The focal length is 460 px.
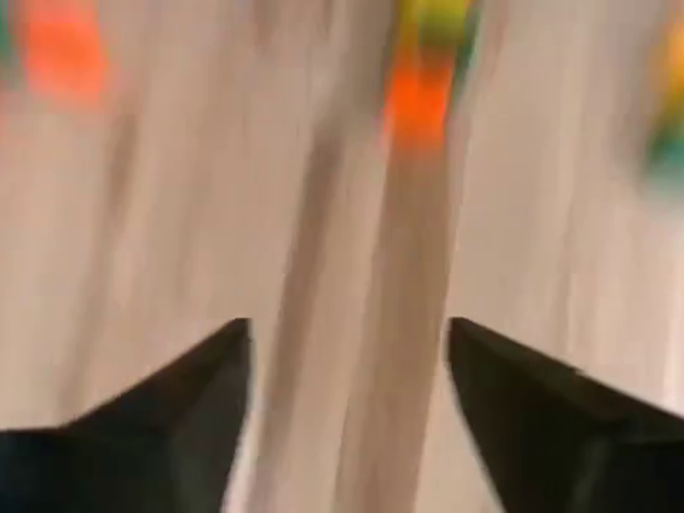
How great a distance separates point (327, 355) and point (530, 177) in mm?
149

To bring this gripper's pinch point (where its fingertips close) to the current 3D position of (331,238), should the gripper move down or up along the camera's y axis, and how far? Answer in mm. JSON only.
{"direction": "up", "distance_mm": 28}

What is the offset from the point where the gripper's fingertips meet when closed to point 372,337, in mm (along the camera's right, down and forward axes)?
(12, 23, 133)

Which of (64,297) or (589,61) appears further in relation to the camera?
(589,61)

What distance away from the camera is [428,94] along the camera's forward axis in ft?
0.838

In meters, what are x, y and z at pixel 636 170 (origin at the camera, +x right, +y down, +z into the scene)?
(0.167, -0.049, 0.272)

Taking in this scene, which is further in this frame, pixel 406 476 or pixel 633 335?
pixel 633 335

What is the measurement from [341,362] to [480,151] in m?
0.137

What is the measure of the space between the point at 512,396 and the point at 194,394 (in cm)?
5.3

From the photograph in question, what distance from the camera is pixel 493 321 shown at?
25.4cm

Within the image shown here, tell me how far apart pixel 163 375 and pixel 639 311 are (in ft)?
0.903

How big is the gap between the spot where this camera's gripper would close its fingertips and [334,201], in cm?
14.3

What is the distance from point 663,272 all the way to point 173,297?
0.270 m

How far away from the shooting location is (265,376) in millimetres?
233

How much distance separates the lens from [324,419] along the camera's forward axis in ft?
0.776

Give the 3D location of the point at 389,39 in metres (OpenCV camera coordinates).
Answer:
(0.026, -0.119, 0.254)

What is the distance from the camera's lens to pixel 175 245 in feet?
0.753

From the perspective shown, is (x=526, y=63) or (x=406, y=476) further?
(x=526, y=63)

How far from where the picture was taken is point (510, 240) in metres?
0.258

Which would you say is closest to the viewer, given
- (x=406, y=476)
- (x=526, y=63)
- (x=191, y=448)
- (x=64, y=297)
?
(x=191, y=448)

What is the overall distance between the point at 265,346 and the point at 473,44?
0.658 ft

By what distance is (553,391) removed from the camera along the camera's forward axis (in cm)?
7.1

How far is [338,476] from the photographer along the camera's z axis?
0.236 m

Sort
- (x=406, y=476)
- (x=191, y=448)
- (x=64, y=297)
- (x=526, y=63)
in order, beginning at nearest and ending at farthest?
(x=191, y=448), (x=64, y=297), (x=406, y=476), (x=526, y=63)

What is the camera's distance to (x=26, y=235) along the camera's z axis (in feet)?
0.715

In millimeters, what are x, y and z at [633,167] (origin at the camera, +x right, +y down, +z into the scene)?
(165, -51, 272)

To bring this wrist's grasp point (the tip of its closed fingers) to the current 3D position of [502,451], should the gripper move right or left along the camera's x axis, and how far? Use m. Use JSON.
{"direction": "right", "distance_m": 0.025}
